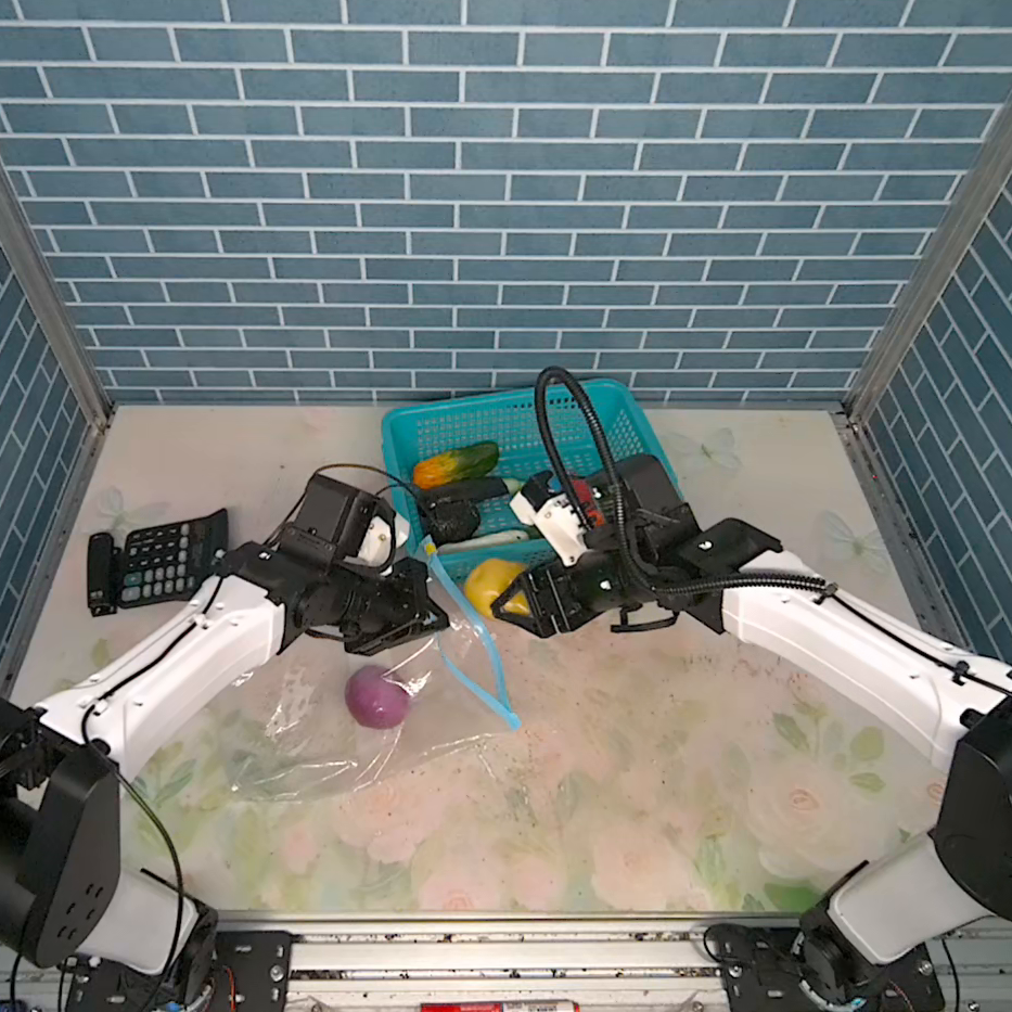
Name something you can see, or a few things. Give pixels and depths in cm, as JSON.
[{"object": "black desk calculator", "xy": [145, 549], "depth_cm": 104.8}]
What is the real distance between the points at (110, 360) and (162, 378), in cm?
7.7
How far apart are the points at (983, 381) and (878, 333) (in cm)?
21.0
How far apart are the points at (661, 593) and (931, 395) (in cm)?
72.4
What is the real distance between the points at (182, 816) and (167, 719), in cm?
41.8
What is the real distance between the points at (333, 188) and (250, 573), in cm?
57.1
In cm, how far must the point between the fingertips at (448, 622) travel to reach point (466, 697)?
7.9
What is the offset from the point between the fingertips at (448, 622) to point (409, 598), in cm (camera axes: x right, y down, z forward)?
-3.6, -3.9, -9.2
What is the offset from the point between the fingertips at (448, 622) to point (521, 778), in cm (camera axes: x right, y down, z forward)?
8.0, 17.8, 3.9
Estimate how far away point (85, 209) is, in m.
1.01
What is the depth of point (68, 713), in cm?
46.3
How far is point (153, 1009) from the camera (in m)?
0.69
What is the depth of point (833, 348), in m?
1.20
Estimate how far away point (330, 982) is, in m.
0.76
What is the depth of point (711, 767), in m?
0.89
